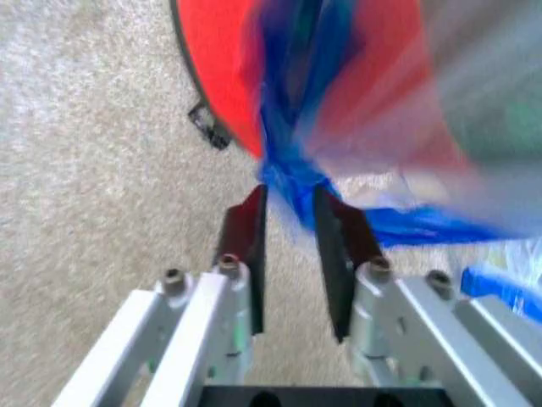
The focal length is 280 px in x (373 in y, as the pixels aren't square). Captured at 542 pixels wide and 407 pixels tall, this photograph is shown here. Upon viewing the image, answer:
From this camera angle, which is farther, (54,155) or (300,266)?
(300,266)

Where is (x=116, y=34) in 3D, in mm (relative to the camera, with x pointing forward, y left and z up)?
(346, 192, 163)

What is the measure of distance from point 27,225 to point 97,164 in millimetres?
77

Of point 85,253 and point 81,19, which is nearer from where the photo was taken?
point 85,253

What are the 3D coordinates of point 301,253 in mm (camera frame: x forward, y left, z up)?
(395, -48, -50)

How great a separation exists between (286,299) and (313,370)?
0.078m

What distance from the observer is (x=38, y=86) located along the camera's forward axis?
299 mm

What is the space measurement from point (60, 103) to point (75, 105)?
0.047ft

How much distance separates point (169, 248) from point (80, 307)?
95mm

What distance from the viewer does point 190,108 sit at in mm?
369

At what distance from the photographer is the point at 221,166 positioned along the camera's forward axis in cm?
37.2

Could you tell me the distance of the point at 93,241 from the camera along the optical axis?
291 millimetres

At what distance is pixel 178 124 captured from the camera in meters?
0.358

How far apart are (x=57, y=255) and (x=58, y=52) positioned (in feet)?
0.581

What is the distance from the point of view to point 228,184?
14.59 inches

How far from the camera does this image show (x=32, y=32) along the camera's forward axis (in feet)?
1.008

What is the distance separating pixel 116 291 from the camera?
290 mm

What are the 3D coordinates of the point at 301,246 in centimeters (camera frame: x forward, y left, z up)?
(39.6, -4.7, -4.3)

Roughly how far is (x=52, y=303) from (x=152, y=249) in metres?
0.098

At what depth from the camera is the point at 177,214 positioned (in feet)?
1.097
